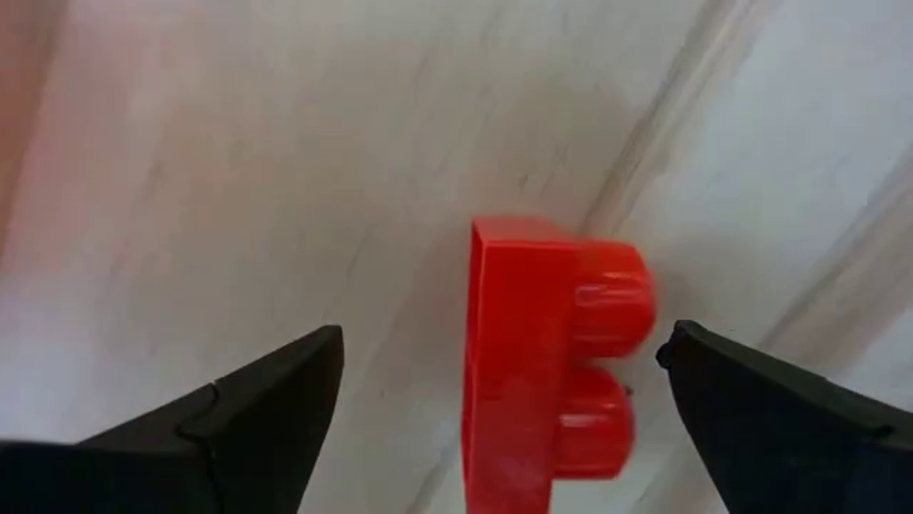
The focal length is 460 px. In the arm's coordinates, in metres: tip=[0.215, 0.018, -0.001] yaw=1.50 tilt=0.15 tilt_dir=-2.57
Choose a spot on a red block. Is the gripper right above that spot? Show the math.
Red block: at (559, 286)
Where the gripper would land: (503, 342)
Error right in the picture: about 0.011 m
Error up in the picture: about 0.020 m
Picture right, in the arm's axes = (cos(yaw), sin(yaw)) = (cos(1.50), sin(1.50)) = (0.071, 0.997)
Picture up, in the arm's axes = (-sin(yaw), cos(yaw)) = (-0.997, 0.071)
Move = error right * picture right + error up * picture up = 0.011 * (0.071, 0.997) + 0.020 * (-0.997, 0.071) = (-0.019, 0.012) m
New position = tip + move = (0.215, 0.018) + (-0.019, 0.012) = (0.196, 0.030) m
Distance to move = sqrt((-0.019)^2 + 0.012^2) = 0.022 m
Lined up (within 0.02 m)? 0.022 >= 0.02, so no
